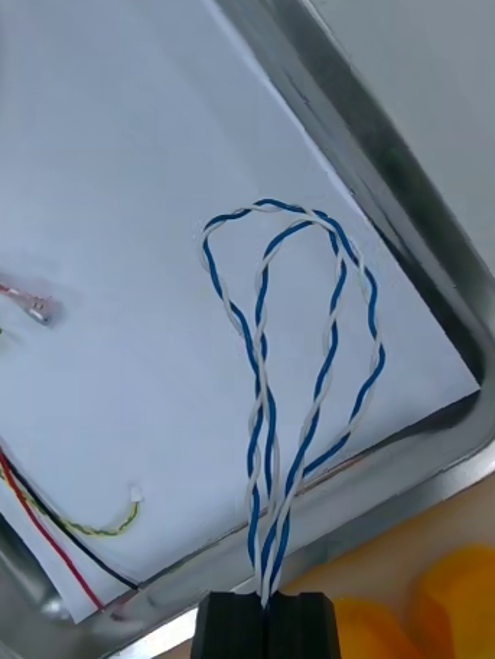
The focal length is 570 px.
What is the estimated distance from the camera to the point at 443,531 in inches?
9.26

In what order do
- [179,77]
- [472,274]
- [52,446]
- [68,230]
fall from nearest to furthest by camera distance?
1. [472,274]
2. [179,77]
3. [68,230]
4. [52,446]

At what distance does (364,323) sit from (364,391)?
0.026 meters

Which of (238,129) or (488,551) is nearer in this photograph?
(238,129)

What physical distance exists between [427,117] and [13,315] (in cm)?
18.0

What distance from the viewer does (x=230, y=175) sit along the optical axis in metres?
0.212

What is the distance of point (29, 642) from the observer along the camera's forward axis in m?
0.253

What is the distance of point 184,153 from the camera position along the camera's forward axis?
213mm

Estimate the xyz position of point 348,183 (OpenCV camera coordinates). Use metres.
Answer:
(0.036, -0.053, 0.204)

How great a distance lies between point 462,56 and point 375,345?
0.106 m

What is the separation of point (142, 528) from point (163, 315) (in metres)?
0.098

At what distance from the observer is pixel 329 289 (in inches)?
8.46

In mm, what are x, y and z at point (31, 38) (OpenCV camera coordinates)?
(-80, -108, 213)

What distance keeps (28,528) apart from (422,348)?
0.635ft

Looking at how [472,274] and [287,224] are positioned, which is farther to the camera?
[287,224]

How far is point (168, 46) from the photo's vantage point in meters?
0.205

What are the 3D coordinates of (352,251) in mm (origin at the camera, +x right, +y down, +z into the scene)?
(39, -29, 209)

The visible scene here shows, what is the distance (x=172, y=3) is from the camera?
0.663ft

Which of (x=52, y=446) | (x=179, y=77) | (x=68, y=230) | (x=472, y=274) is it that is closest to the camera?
(x=472, y=274)

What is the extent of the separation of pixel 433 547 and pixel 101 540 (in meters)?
0.146

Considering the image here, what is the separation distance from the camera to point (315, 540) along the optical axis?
0.211 meters

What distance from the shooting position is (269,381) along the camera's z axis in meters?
0.228

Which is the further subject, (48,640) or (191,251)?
(48,640)
